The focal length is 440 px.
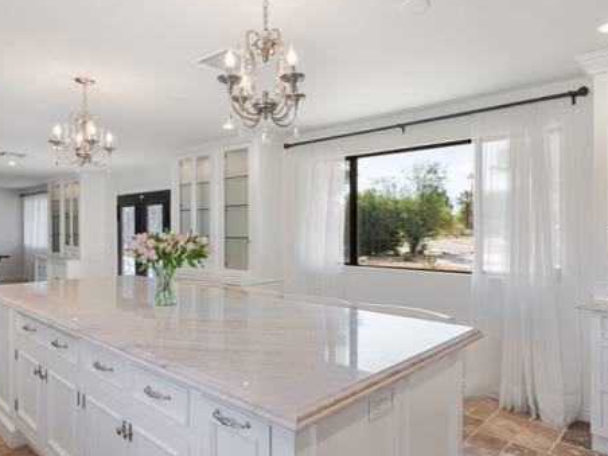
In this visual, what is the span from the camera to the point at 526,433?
2999 millimetres

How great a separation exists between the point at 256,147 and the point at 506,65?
254 centimetres

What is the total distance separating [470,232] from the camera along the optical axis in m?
3.89

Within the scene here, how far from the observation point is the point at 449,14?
2.24m

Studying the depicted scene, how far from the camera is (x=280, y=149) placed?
491 centimetres

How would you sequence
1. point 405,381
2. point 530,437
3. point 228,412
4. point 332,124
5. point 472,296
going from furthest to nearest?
1. point 332,124
2. point 472,296
3. point 530,437
4. point 405,381
5. point 228,412

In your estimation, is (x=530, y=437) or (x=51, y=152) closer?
(x=530, y=437)

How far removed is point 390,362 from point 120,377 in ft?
3.55

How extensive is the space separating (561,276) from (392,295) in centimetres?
144

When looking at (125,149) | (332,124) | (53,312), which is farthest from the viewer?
(125,149)

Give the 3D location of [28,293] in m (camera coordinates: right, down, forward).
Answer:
(-1.80, 0.43, 2.82)

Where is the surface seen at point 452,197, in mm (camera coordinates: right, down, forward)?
(1307, -271, 4020)

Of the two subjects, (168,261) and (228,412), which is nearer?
(228,412)

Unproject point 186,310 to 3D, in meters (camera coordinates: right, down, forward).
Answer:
(-0.64, 0.45, 2.38)

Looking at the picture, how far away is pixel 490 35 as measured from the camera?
2.49 metres

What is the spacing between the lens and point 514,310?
3.42 meters

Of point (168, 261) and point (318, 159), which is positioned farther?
point (318, 159)

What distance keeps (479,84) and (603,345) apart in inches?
74.7

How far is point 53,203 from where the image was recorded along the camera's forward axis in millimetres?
8556

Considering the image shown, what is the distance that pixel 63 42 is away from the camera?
2432 millimetres

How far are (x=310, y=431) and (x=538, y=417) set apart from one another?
2729mm

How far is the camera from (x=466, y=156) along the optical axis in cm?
391

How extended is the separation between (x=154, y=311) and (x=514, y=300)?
2618mm
